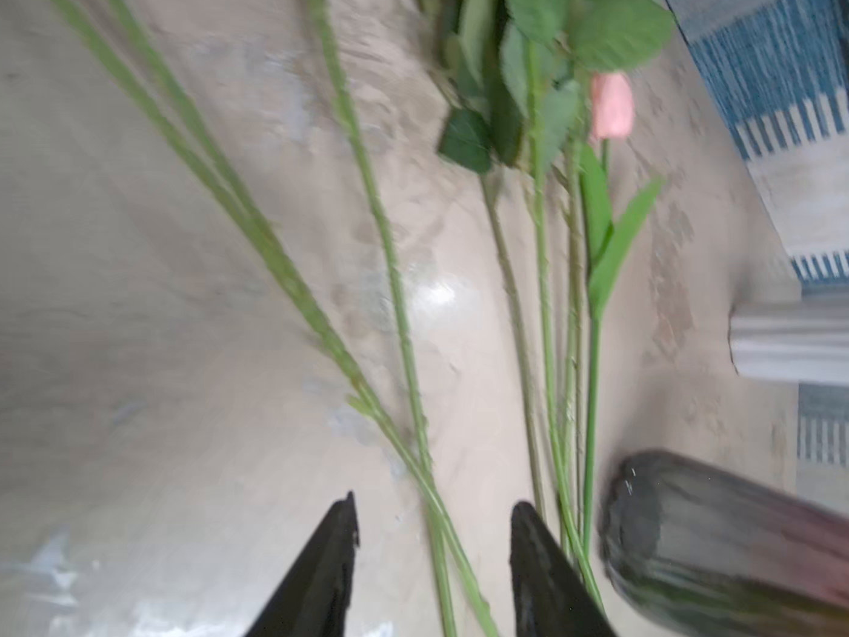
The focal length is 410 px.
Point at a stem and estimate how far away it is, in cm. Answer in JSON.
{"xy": [487, 193], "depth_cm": 22.7}
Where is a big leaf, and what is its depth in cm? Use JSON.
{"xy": [625, 29], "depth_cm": 19.8}
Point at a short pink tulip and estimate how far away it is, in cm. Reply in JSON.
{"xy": [612, 100], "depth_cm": 26.8}
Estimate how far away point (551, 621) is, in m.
0.064
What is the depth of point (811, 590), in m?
0.208
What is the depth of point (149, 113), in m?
0.130
